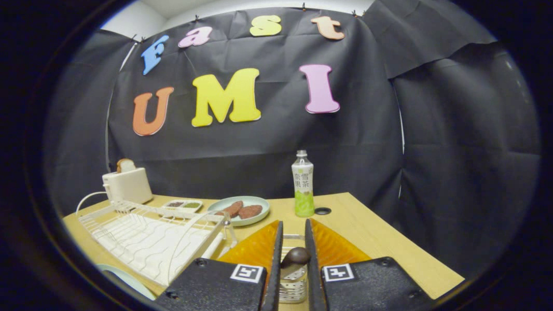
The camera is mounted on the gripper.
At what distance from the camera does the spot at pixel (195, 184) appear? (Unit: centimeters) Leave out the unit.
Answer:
75.8
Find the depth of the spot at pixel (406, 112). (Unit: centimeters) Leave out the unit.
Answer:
62.6
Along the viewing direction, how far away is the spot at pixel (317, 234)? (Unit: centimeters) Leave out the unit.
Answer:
11.3
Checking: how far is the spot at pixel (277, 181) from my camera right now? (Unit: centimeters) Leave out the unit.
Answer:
76.0
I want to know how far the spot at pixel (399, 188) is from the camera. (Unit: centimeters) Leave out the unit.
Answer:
72.9
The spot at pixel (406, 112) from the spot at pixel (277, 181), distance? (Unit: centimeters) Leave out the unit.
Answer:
76.4
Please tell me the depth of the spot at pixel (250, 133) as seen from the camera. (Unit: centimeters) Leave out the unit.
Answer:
74.8
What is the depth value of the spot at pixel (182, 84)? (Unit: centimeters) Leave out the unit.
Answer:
72.8
